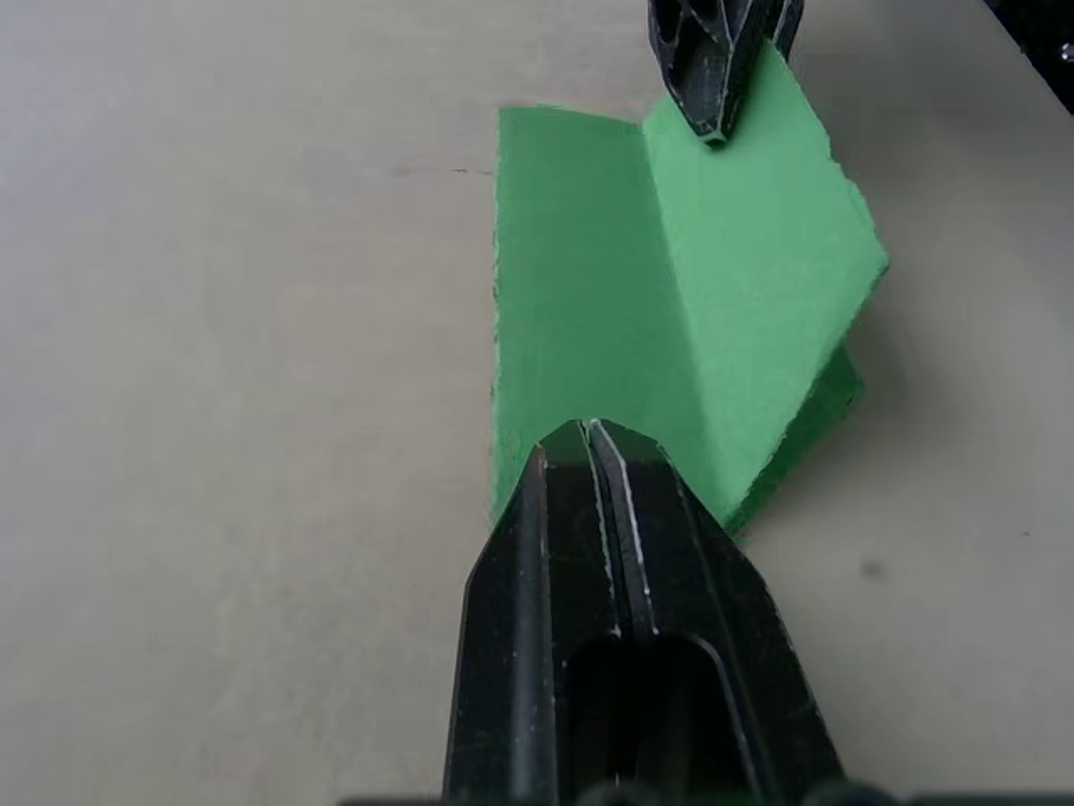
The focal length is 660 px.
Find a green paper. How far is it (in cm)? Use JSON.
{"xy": [683, 284], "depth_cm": 13.6}
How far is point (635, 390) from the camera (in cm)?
11.7
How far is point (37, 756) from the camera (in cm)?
7.9
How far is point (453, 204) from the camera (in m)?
0.148
